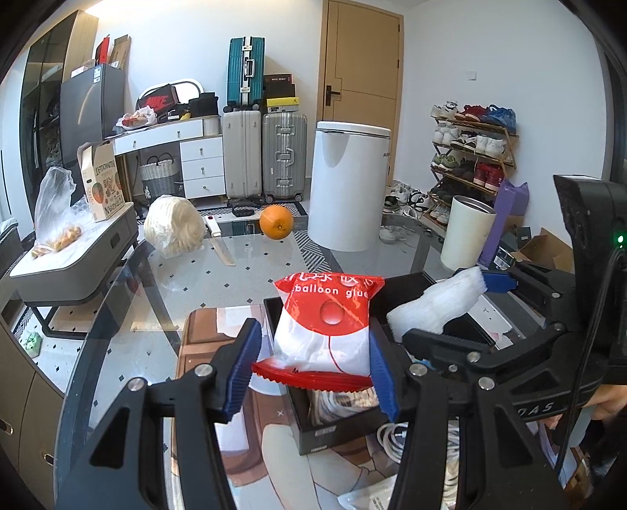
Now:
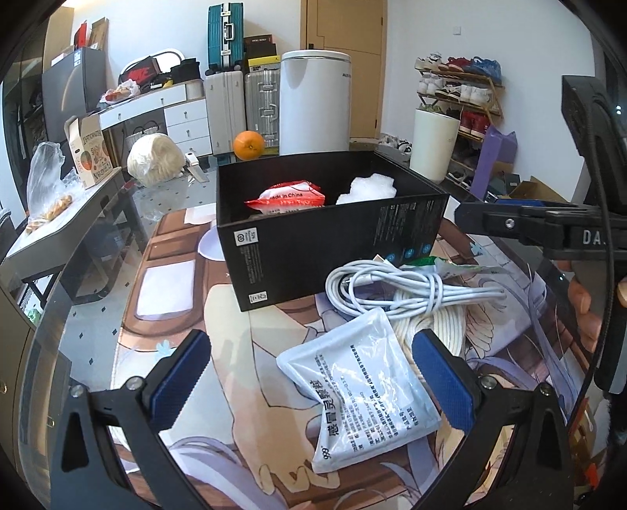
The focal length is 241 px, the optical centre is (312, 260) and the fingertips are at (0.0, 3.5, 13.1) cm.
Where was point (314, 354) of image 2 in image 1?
[372, 498]
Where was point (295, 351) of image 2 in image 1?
[355, 495]
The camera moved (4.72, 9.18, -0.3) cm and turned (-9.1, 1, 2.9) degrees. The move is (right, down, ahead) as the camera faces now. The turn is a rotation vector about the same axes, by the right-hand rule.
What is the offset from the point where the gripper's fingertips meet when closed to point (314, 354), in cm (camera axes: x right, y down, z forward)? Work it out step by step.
Match in image 1: (372, 498)
Lens distortion: too large to triangulate
Estimated depth ≈ 13.0 cm
Right of the camera ≈ 0.1 cm
Down from the camera ≈ 5.3 cm
Offset = (right, down, depth) - fingertips = (0.1, 5.3, 13.0) - (0.0, 3.5, 13.1) = (0.1, 1.8, -0.1) cm
Is that point where the fingertips would close? maybe
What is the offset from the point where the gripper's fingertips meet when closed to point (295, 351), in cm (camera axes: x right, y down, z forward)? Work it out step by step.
Match in image 1: (355, 495)
Lens distortion: too large to triangulate
Estimated depth ≈ 13.3 cm
Right of the camera ≈ -1.0 cm
Down from the camera ≈ 5.3 cm
Offset = (right, down, depth) - fingertips = (-1.0, 5.3, 13.3) - (0.0, 3.5, 13.1) = (-1.0, 1.8, 0.2) cm
Is that point where the fingertips would close? maybe
